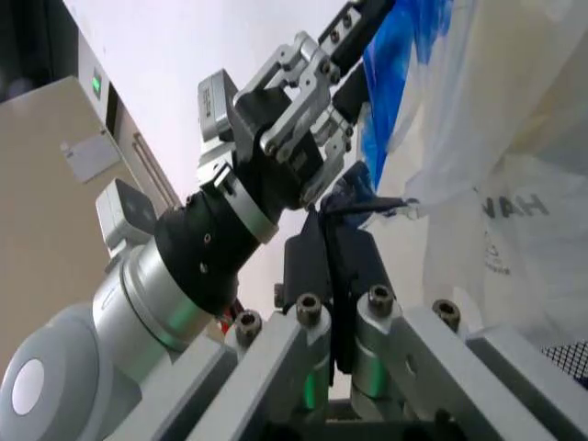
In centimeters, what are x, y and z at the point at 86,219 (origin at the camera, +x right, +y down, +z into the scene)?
(-131.9, -1.0, 191.1)

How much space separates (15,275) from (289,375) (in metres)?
2.202

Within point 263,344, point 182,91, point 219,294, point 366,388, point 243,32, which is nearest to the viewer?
point 263,344

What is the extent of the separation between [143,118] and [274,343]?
3.110 feet

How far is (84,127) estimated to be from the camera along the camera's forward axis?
2.080 metres

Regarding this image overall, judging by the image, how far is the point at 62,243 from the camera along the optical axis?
70.86 inches

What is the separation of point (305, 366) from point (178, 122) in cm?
79.6

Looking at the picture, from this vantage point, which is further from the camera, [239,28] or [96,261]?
[96,261]

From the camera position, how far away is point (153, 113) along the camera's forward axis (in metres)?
0.835

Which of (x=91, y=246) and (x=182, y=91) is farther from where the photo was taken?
(x=91, y=246)

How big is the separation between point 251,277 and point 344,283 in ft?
2.574

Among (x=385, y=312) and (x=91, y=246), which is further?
(x=91, y=246)

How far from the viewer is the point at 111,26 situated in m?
0.798

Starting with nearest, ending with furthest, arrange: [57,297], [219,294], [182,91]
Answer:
1. [219,294]
2. [182,91]
3. [57,297]

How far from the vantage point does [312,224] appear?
13.0 centimetres

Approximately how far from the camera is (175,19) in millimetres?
646

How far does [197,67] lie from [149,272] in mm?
558

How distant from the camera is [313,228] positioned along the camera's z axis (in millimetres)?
128

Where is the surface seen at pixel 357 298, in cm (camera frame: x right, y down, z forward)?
(2.2, 1.8, 9.5)

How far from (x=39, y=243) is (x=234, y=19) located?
6.077 feet

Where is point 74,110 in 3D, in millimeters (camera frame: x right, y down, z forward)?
(-1521, -584, 2078)

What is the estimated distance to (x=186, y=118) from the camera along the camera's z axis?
0.758 m

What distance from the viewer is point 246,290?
2.997 ft
